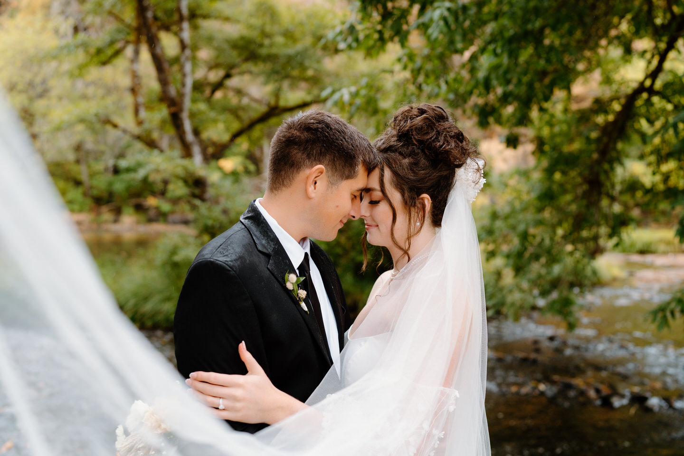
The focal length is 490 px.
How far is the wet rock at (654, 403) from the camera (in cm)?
608.2
